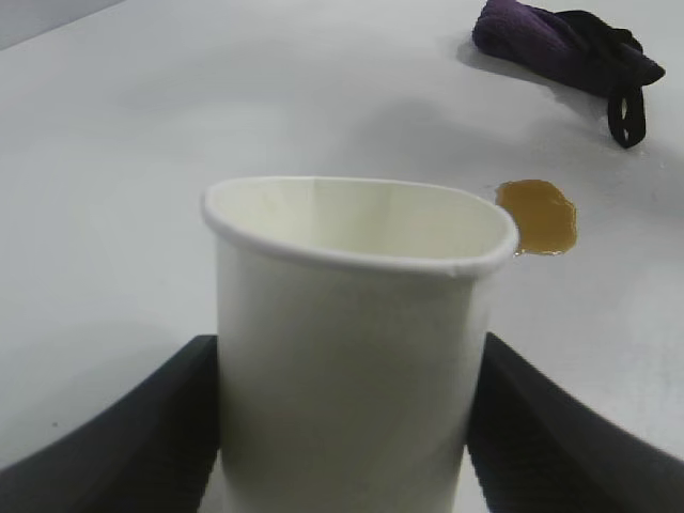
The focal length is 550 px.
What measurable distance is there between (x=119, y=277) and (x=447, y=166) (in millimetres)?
158

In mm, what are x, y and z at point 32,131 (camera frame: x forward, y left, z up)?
(262, 149, 52)

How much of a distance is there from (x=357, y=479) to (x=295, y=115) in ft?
0.738

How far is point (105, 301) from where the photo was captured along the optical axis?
0.199 metres

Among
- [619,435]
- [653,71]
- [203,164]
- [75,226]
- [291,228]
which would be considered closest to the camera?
[619,435]

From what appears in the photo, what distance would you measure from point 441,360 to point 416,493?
0.026 meters

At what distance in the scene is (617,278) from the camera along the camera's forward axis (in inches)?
9.09

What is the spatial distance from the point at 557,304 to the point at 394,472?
0.472 ft

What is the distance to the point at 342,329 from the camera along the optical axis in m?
0.084

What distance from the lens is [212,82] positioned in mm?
305

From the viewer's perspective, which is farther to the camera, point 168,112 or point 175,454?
point 168,112

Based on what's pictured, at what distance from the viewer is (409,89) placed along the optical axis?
12.55 inches

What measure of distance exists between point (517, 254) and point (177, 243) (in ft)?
0.461

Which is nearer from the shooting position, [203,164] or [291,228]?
[291,228]

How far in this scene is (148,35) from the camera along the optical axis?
334 mm

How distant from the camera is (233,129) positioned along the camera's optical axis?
27.7cm

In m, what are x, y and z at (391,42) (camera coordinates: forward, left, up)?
(0.357, -0.028, 0.129)

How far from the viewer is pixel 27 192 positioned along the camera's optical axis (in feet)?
0.767

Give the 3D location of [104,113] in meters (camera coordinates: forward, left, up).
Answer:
(0.277, 0.122, 0.064)

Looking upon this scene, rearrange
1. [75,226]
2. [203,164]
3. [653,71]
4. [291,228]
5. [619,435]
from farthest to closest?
[653,71] > [203,164] > [75,226] > [291,228] > [619,435]

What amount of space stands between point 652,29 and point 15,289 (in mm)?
434

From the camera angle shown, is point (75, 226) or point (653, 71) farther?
point (653, 71)

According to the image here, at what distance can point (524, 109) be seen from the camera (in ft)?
1.029
